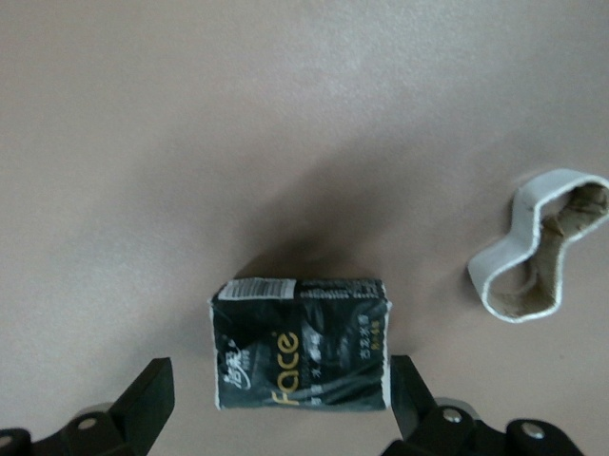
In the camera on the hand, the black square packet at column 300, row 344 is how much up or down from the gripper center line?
Just 15mm up.
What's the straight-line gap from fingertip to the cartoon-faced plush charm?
I can't find the cartoon-faced plush charm in this picture.
